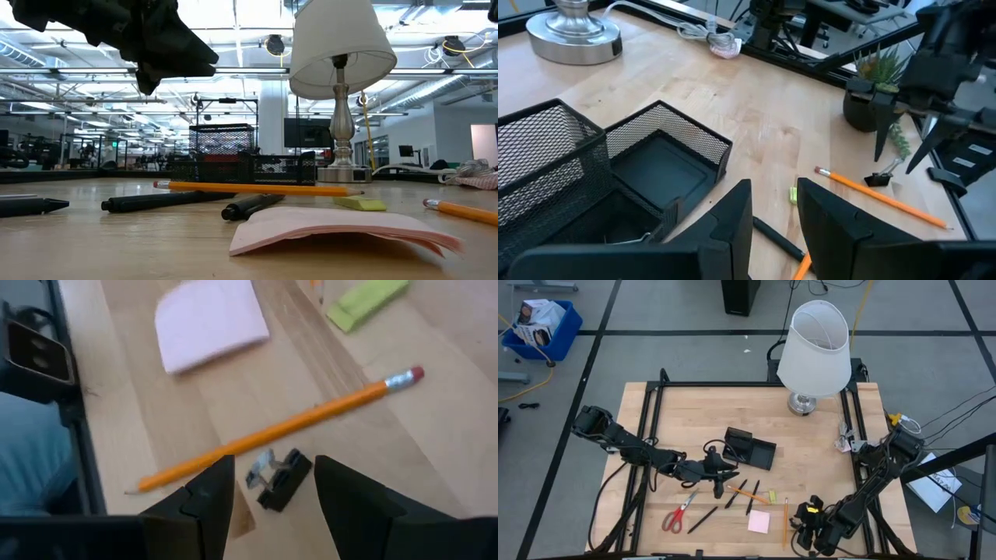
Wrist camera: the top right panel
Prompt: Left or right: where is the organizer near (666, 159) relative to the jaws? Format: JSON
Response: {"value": "left"}

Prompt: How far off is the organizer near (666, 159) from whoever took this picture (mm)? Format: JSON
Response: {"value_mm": 290}

